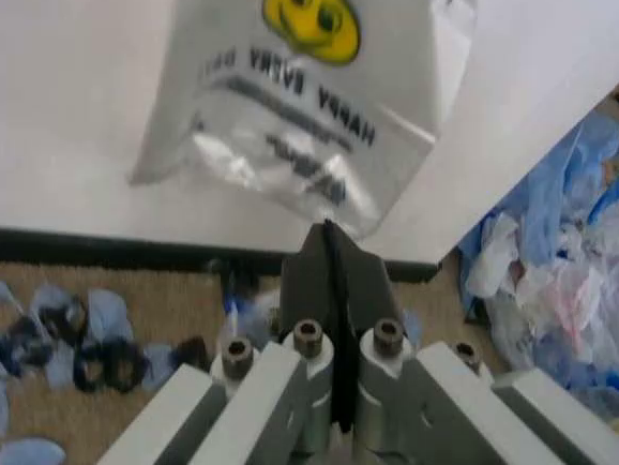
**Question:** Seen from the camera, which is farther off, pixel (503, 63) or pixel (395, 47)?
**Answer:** Pixel (503, 63)

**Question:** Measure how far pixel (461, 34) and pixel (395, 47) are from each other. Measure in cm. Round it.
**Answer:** Approx. 6 centimetres

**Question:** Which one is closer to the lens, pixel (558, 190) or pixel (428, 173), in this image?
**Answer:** Pixel (428, 173)

